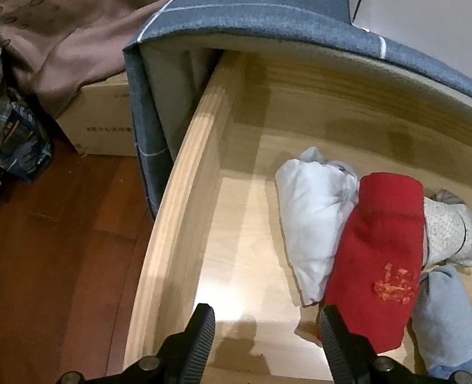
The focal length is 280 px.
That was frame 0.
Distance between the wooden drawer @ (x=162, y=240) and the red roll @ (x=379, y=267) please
about 130 mm
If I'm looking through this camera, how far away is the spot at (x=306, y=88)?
about 295 mm
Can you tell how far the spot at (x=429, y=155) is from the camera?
about 268 mm
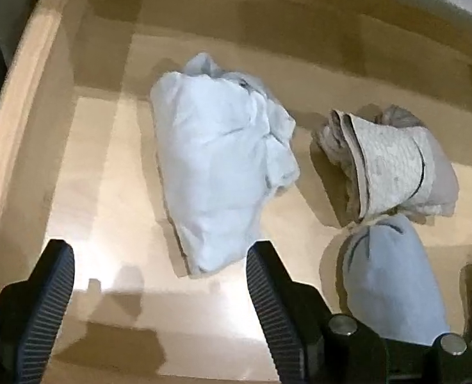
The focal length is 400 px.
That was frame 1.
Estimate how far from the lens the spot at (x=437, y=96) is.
about 315 mm
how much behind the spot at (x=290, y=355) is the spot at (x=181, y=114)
about 116 mm
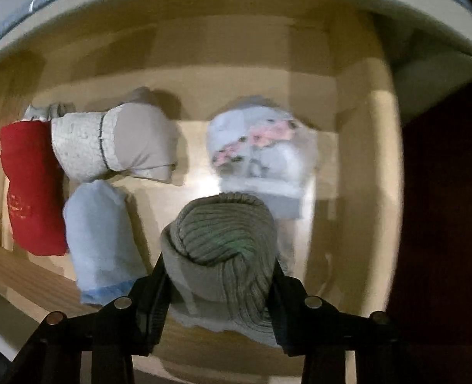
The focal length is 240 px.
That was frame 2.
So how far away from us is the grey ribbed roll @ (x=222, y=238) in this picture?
about 94 mm
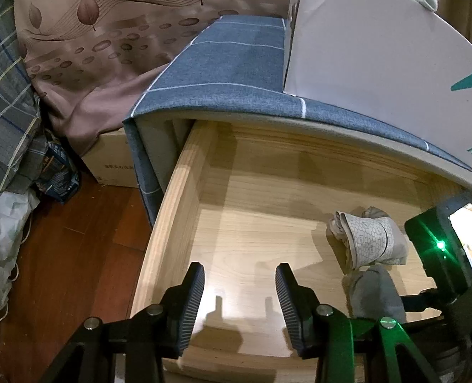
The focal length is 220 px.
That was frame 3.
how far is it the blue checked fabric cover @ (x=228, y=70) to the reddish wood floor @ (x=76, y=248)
about 673 mm
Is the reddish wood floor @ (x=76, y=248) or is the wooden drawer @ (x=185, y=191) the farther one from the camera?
the reddish wood floor
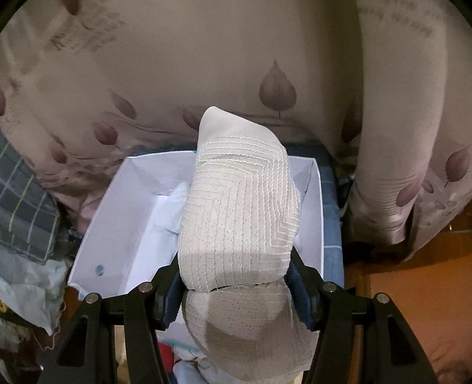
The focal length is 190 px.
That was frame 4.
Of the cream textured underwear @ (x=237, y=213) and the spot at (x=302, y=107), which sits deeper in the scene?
the spot at (x=302, y=107)
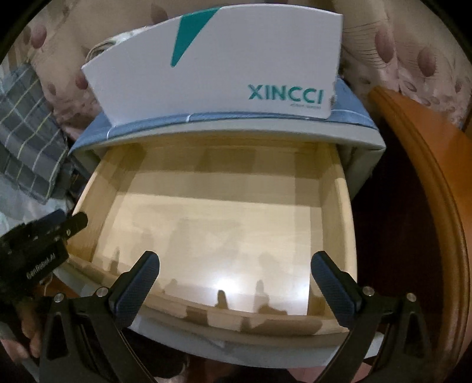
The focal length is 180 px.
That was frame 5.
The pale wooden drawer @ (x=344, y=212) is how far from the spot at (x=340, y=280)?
about 128 mm
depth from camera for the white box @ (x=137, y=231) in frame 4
about 310 mm
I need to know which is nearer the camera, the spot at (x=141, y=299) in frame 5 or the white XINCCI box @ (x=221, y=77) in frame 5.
the spot at (x=141, y=299) in frame 5
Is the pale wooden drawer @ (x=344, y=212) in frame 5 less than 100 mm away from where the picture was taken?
no
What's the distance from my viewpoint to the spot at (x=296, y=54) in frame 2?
about 186 mm
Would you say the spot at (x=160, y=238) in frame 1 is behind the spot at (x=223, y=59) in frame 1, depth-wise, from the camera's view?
no
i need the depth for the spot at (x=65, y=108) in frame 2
about 213 mm
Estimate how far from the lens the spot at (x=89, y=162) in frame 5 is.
about 262 mm
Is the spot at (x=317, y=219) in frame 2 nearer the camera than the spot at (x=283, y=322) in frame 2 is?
no
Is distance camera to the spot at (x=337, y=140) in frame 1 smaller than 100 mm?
no
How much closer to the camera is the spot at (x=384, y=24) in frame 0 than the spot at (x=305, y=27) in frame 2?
62 mm
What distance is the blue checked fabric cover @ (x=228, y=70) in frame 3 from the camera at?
about 181 mm
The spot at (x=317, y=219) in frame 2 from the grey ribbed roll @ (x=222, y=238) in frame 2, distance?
about 106 mm
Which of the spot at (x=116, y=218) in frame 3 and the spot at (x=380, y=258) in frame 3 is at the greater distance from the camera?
the spot at (x=116, y=218) in frame 3
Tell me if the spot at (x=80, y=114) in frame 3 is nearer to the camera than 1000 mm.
yes
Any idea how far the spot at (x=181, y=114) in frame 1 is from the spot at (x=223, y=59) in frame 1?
about 83 mm
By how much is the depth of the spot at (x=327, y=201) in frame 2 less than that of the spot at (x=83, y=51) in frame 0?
269 mm
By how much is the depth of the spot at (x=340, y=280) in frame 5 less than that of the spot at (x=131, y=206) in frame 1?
147 mm
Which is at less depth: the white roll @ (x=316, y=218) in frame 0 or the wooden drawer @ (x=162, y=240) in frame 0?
the wooden drawer
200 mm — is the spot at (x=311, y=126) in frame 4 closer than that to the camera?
no
